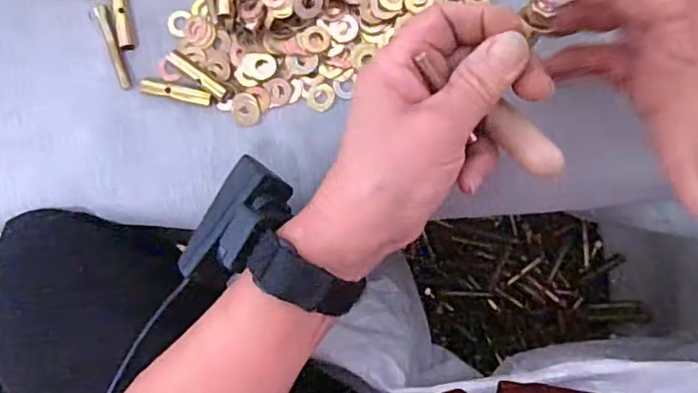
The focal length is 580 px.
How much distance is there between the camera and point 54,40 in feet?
1.17

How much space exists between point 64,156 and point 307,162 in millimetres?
154

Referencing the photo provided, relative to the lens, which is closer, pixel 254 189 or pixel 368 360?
pixel 254 189

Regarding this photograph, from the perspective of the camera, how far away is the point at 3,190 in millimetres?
358

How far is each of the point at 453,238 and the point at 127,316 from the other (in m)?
0.38

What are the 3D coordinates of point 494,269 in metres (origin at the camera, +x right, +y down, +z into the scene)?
(0.152, 0.076, 0.636)

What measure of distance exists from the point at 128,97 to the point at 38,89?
0.06 meters

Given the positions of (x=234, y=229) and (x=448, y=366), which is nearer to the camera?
(x=234, y=229)

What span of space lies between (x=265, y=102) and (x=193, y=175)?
0.06 m

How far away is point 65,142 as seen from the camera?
1.168ft

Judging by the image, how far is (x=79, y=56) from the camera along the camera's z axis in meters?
0.35

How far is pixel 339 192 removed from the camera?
0.901 ft

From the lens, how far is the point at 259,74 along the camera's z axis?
13.40 inches

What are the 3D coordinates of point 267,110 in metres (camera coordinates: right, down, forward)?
(-0.050, -0.052, 0.348)

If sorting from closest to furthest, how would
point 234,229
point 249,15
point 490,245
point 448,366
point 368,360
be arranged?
point 234,229 < point 249,15 < point 368,360 < point 448,366 < point 490,245

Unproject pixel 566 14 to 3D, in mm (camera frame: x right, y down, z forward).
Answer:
(108, -92, 300)

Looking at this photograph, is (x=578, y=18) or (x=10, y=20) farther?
(x=10, y=20)

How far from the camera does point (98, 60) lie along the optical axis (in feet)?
1.16

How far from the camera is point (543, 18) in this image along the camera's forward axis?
10.04 inches

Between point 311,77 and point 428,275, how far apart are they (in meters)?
0.36

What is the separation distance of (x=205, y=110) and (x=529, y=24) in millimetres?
192

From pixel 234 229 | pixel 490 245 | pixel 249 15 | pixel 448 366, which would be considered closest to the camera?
pixel 234 229

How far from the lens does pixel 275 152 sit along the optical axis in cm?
35.1
